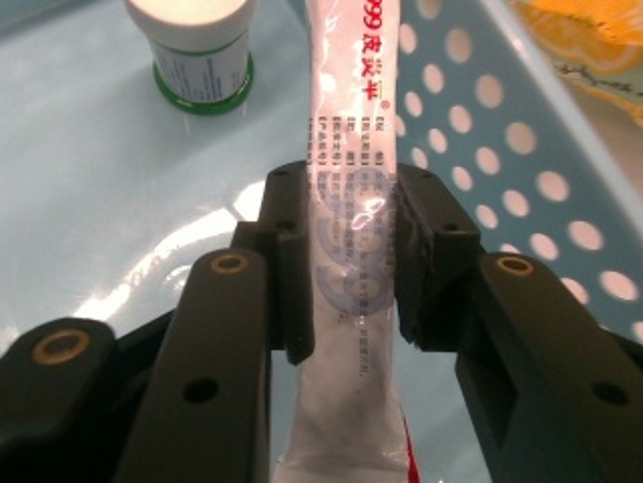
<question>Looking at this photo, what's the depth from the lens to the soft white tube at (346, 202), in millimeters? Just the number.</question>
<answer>92</answer>
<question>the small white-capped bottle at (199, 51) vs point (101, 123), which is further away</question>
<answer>point (101, 123)</answer>
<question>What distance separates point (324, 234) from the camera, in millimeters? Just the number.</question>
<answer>96</answer>
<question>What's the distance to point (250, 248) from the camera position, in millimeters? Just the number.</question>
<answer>89</answer>
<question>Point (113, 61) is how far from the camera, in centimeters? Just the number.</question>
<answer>17.4</answer>
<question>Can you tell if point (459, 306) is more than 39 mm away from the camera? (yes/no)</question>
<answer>Yes.</answer>
